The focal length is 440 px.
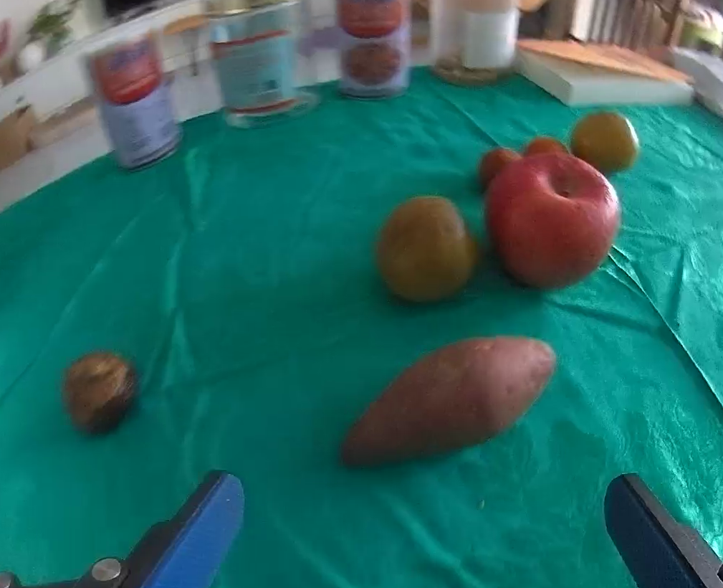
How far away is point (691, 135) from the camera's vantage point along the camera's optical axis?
0.336 metres

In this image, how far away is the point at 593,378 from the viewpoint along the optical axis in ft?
0.577

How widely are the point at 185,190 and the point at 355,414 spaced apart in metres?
0.221

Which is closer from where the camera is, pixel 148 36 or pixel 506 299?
pixel 506 299

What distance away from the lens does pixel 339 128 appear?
341 mm

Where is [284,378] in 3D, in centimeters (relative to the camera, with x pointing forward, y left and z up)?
(19.2, 3.5, -3.7)

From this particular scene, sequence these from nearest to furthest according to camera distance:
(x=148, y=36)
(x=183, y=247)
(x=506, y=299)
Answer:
(x=506, y=299)
(x=183, y=247)
(x=148, y=36)

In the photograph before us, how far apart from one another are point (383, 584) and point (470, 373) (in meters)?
0.082

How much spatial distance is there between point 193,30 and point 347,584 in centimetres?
259.0

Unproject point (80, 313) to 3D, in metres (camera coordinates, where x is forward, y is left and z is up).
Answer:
(0.235, 0.175, -0.006)

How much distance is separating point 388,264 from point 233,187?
0.157 metres

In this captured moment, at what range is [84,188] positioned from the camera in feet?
1.115

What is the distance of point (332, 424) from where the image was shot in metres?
0.175

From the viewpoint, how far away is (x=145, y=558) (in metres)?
0.068

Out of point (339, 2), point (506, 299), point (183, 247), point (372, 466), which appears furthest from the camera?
point (339, 2)

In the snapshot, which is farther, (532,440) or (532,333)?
(532,333)

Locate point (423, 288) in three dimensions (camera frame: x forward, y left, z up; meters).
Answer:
(0.196, -0.028, 0.003)

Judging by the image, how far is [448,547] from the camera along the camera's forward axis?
0.137 m

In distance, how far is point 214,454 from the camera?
6.70 inches

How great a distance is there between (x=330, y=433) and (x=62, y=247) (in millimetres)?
265

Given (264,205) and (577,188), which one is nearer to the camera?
(577,188)

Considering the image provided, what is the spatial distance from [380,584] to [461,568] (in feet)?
0.098

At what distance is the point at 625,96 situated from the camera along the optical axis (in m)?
0.366
